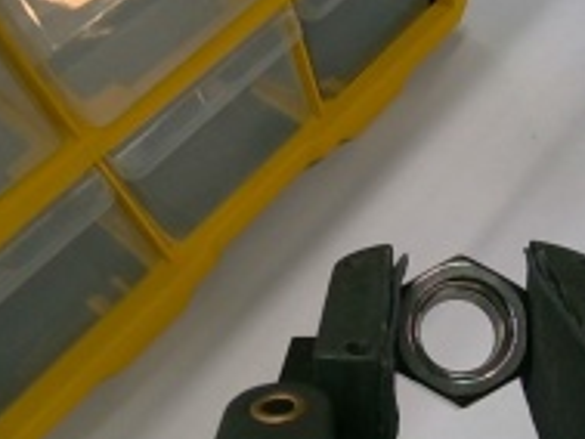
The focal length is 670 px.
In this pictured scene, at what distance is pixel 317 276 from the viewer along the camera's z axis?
368 millimetres

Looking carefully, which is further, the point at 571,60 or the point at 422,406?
the point at 571,60

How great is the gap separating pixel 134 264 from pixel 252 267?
2.51 inches

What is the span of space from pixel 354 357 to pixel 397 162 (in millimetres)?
332

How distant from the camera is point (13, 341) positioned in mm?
323

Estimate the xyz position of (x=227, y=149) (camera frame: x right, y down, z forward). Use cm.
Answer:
(-3.2, -3.6, 36.6)

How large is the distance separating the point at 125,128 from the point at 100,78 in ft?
0.076

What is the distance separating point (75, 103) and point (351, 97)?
0.174 meters

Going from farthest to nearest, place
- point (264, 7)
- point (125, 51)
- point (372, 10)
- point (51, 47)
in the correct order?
1. point (372, 10)
2. point (264, 7)
3. point (125, 51)
4. point (51, 47)

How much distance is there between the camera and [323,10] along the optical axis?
1.145 feet

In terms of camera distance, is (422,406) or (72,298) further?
(72,298)

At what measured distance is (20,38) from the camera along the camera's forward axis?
257 millimetres

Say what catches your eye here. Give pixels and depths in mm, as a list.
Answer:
- metal hex nut (465, 335): 325 mm

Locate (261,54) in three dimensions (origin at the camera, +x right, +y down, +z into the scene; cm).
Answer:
(-1.3, -7.9, 33.4)

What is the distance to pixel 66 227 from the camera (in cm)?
29.9

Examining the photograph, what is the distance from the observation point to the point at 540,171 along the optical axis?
37.2 cm

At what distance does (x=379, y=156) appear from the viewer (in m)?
0.407

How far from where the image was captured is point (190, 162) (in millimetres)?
351
